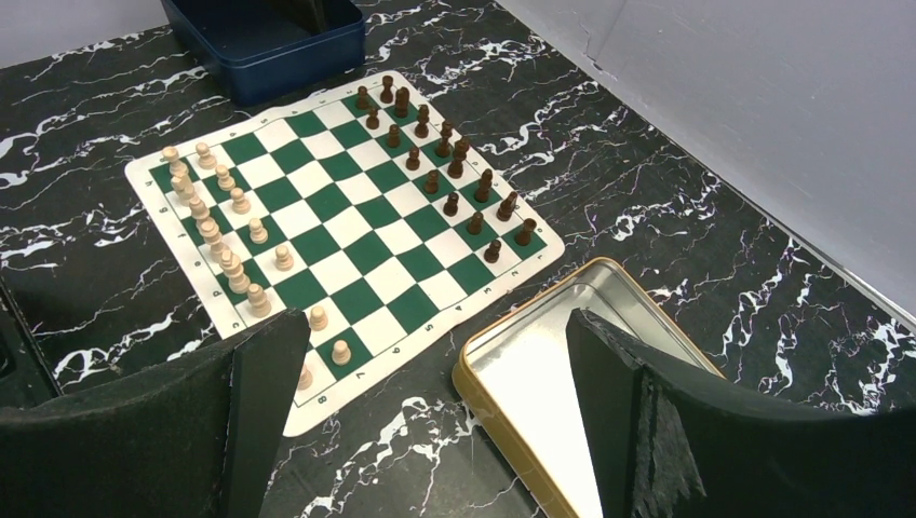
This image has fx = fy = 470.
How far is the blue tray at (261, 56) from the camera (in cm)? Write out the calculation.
Real size ≈ 19.7 cm
Opposite edges: (191, 52), (364, 52)
Apparent size = 364 - 191 = 173 px
Depth = focal length × real size / apparent size = 470 × 19.7 / 173 = 53.5 cm
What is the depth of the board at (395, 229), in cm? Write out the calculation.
Real size ≈ 28.9 cm
Opposite edges: (255, 282), (510, 186)
Apparent size = √((510 - 255)² + (282 - 186)²) = 272 px
Depth = focal length × real size / apparent size = 470 × 28.9 / 272 = 49.9 cm
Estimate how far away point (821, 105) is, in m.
0.52
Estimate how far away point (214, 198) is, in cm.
46.9
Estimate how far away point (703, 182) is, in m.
0.60
